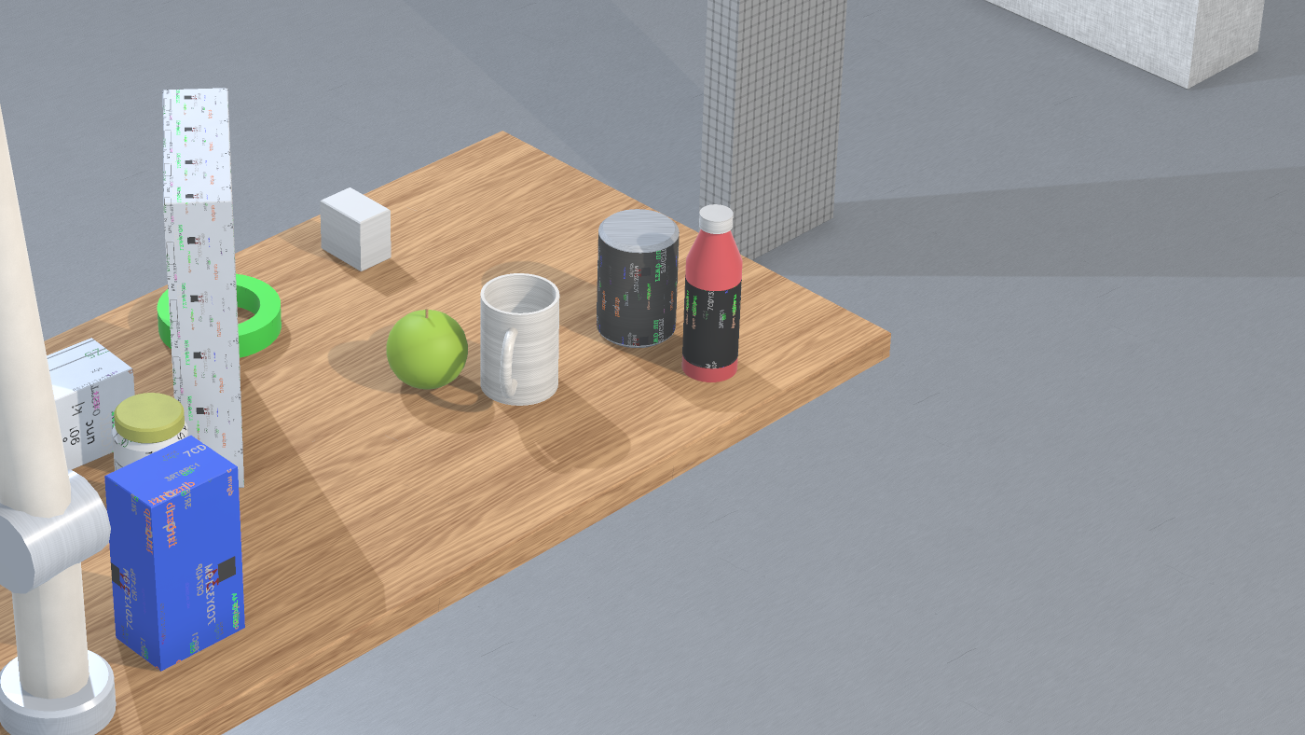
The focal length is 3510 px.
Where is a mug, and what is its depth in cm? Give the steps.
Pixel: (519, 339)
Edge pixels: (519, 273), (519, 405)
Apparent size = 405 − 273 = 132 px
Physical size ≈ 11.9 cm
Depth = focal length × physical size ÷ apparent size = 3510 × 11.9 ÷ 132 = 316.4 cm
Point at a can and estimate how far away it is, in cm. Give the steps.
Pixel: (637, 278)
Edge pixels: (634, 347), (639, 209)
Apparent size = √((639 − 634)² + (347 − 209)²) = 138 px
Physical size ≈ 12.7 cm
Depth = focal length × physical size ÷ apparent size = 3510 × 12.7 ÷ 138 = 323.0 cm
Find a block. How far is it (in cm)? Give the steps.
Pixel: (355, 228)
Edge pixels: (354, 190), (356, 268)
Apparent size = √((356 − 354)² + (268 − 190)²) = 78 px
Physical size ≈ 7.5 cm
Depth = focal length × physical size ÷ apparent size = 3510 × 7.5 ÷ 78 = 337.5 cm
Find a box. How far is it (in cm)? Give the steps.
Pixel: (202, 268)
Edge pixels: (168, 290), (236, 287)
Apparent size = √((236 − 168)² + (290 − 287)²) = 68 px
Physical size ≈ 5.6 cm
Depth = focal length × physical size ÷ apparent size = 3510 × 5.6 ÷ 68 = 289.1 cm
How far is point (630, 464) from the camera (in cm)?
308.2
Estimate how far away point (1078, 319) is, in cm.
446.7
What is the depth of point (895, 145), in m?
4.833
